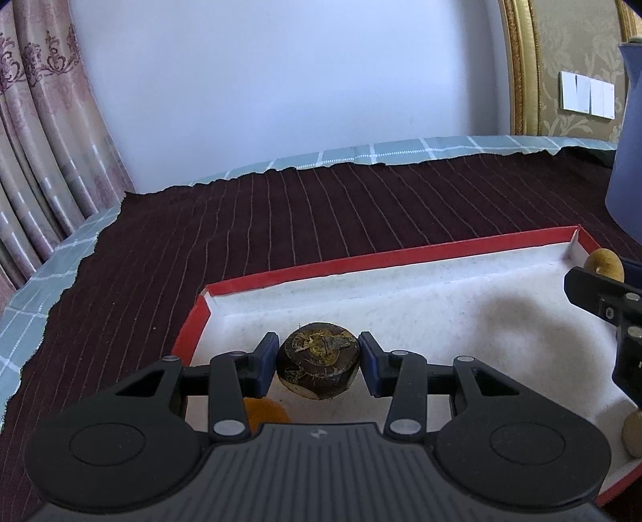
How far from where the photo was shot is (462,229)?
0.260m

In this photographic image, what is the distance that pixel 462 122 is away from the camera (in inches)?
24.32

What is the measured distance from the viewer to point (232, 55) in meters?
0.606

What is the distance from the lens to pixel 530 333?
159 mm

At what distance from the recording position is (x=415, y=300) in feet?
0.675

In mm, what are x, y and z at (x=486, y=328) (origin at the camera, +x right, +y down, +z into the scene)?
(111, 41, 173)

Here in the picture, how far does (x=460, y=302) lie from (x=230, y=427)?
0.181 metres

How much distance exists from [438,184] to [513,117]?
37.8 centimetres

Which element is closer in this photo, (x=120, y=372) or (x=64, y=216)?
(x=120, y=372)

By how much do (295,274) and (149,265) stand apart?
229 millimetres

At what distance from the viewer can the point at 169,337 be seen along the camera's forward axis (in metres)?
0.231

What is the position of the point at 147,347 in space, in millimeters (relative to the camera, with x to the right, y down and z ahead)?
(-151, 71, 227)

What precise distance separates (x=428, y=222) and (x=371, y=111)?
507 mm

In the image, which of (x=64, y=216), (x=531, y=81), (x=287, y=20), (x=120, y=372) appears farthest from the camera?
(x=64, y=216)

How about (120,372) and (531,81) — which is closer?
(120,372)

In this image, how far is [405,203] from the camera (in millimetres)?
311

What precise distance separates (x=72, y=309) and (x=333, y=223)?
14.07 inches

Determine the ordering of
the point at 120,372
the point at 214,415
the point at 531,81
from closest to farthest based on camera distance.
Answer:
the point at 214,415
the point at 120,372
the point at 531,81

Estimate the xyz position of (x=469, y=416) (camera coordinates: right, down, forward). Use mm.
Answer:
(38, 37, 61)

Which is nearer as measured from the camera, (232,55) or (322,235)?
(322,235)

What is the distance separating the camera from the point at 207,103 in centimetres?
70.9

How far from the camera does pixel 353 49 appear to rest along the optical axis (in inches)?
22.00

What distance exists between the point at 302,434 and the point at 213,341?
168 millimetres
